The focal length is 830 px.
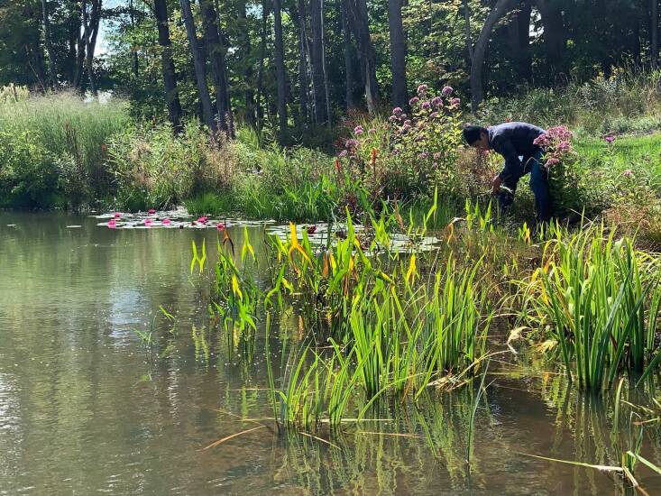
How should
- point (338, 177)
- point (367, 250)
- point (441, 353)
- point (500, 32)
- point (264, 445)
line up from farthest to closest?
point (500, 32)
point (338, 177)
point (367, 250)
point (441, 353)
point (264, 445)

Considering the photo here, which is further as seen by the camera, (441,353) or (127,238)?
(127,238)

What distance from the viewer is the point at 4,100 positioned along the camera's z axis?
2089 centimetres

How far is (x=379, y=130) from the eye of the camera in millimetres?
13305

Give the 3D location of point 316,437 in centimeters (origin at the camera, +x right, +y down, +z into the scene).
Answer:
(-6, 83, 365)

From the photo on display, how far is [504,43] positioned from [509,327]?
951 inches

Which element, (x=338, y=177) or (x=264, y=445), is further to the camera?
(x=338, y=177)

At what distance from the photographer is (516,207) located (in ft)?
34.0

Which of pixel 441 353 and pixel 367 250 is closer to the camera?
pixel 441 353

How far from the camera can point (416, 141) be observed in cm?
1145

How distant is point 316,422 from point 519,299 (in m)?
2.43

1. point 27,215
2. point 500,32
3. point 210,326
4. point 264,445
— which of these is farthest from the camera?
point 500,32

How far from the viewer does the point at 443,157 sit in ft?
36.7

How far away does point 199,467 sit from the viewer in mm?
3377

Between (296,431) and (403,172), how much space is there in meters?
8.31

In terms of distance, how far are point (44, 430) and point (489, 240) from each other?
4.18 meters

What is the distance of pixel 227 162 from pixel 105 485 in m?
13.8

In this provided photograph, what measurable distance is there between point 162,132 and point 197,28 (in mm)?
10938

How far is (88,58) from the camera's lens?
37.4 metres

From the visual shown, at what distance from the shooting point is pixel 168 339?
5.63 m

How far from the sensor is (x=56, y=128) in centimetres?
1870

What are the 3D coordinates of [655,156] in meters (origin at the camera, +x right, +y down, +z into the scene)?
(4.41, -1.24, 11.32)

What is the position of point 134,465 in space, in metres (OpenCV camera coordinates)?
(-0.80, 0.89, 3.41)
